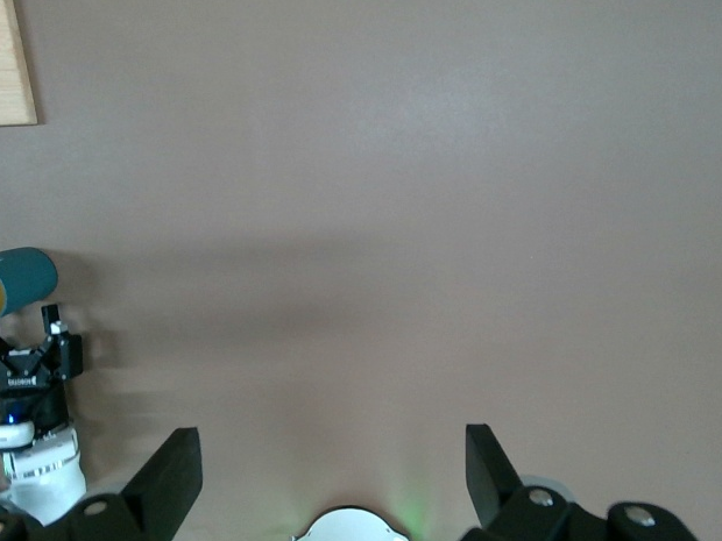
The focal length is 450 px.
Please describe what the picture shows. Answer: The picture shows a mostly bare, greyish-beige surface with dark gripper fingers at the bottom, a white rounded shape between them, and a teal cylinder, a black and white mechanical device and a piece of light wood along the left side.
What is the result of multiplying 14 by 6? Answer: The result of multiplying 14 by 6 is 84.
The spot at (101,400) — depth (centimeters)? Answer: 67.3 centimetres
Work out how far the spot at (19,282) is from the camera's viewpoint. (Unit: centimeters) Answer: 55.1 centimetres
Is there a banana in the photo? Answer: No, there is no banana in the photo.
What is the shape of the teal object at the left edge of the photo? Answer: The teal object is cylindrical.
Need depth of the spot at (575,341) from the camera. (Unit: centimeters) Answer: 63.6 centimetres
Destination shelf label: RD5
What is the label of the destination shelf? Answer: The destination shelf label is RD5.
